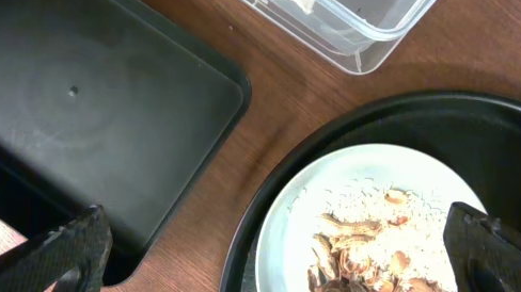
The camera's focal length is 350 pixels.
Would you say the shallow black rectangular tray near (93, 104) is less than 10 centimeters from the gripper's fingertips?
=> No
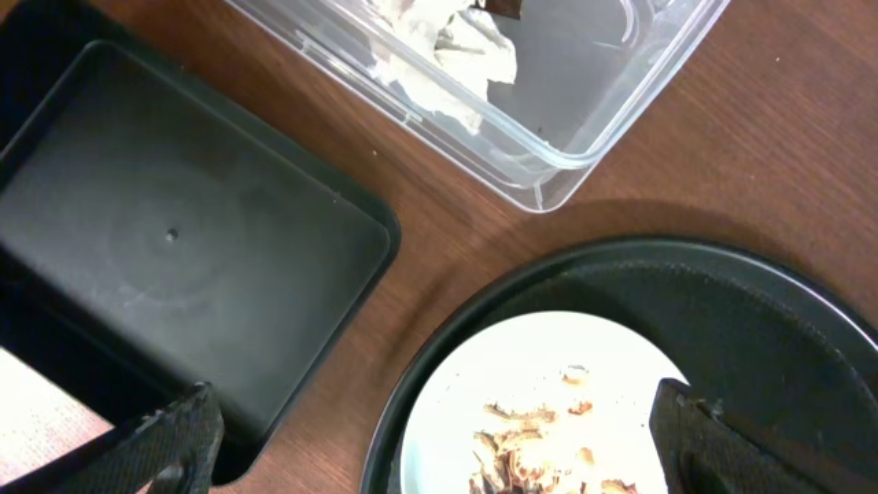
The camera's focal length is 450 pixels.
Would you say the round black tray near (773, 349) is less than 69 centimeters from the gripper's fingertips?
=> Yes
